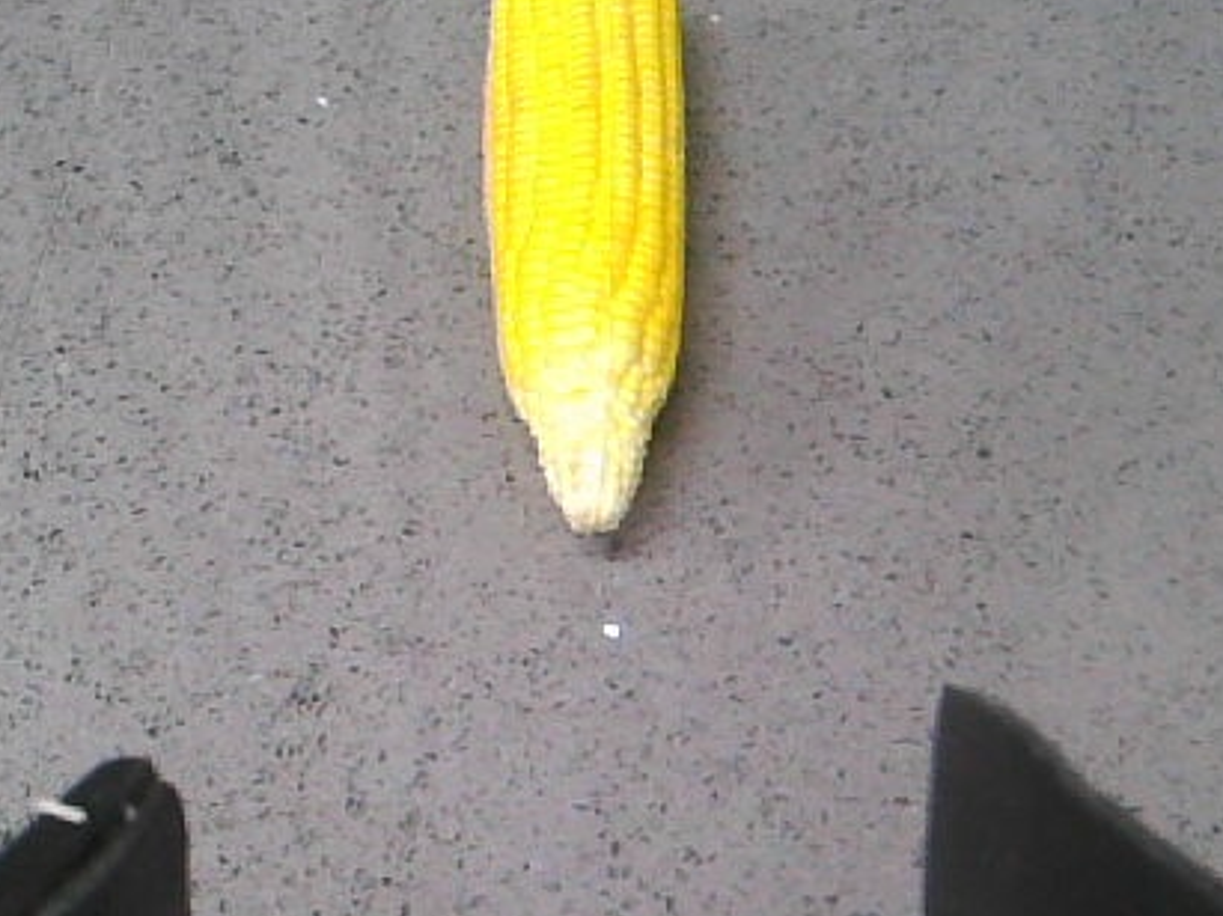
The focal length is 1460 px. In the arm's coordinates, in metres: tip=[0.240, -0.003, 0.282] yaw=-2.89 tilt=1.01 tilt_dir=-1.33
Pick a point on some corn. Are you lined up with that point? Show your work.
Corn: at (584, 138)
Where the gripper would land if lowered vertically: below the picture
Error right in the picture ~ 0.009 m
Error up in the picture ~ 0.223 m
Picture right, in the arm's axes = (cos(yaw), sin(yaw)) = (cos(-2.89), sin(-2.89)) = (-0.969, -0.249)
Picture up, in the arm's axes = (-sin(yaw), cos(yaw)) = (0.249, -0.969)
Move = error right * picture right + error up * picture up = 0.009 * (-0.969, -0.249) + 0.223 * (0.249, -0.969) = (0.047, -0.218) m
New position = tip + move = (0.240, -0.003) + (0.047, -0.218) = (0.287, -0.221) m
Length of the move = sqrt(0.047**2 + (-0.218)**2) = 0.223 m
Lined up (within 0.02 m)? 0.223 >= 0.02, so no
